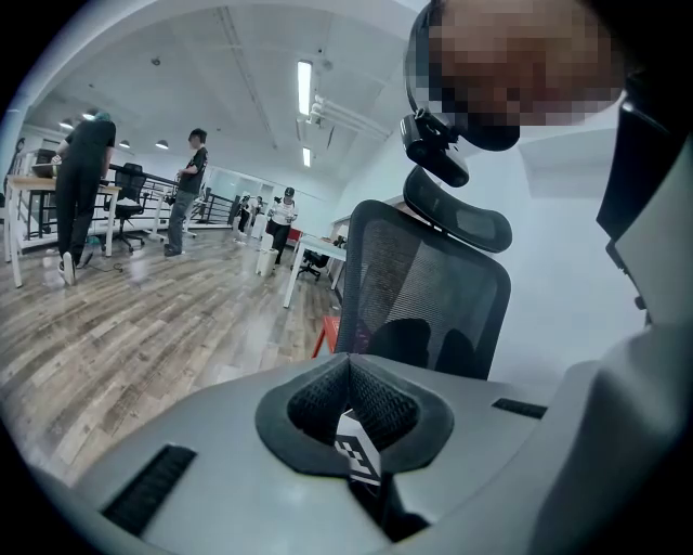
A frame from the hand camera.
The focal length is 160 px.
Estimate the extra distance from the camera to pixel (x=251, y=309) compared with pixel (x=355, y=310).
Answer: 3.7 ft
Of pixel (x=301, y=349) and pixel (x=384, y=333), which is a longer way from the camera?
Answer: Pixel (x=301, y=349)
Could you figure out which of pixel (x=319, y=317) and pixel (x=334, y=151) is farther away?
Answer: Pixel (x=334, y=151)
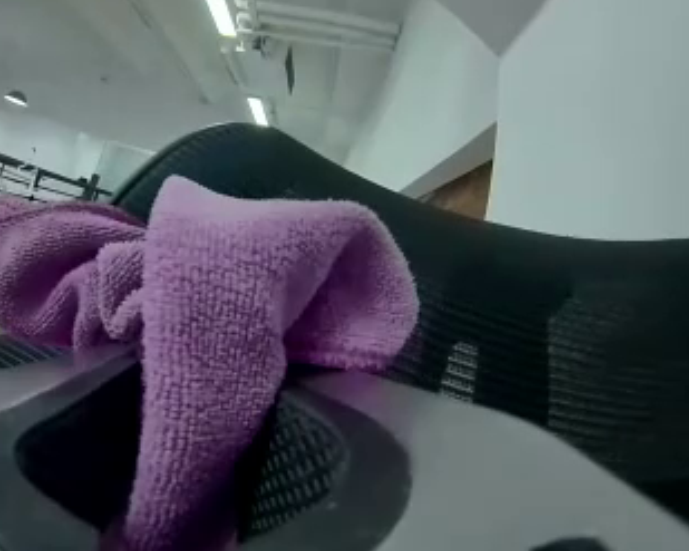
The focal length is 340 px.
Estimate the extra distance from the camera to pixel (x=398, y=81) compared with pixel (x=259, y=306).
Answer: 6.5 ft
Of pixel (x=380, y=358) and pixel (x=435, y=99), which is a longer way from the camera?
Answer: Pixel (x=435, y=99)
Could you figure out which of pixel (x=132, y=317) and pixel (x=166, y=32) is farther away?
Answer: Pixel (x=166, y=32)
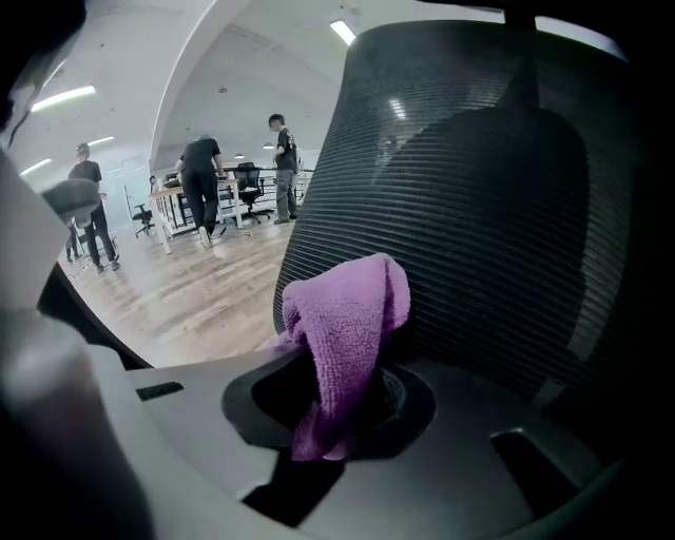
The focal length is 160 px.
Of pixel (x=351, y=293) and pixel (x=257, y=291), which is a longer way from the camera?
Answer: Pixel (x=257, y=291)
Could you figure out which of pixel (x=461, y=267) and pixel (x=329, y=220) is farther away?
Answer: Pixel (x=329, y=220)
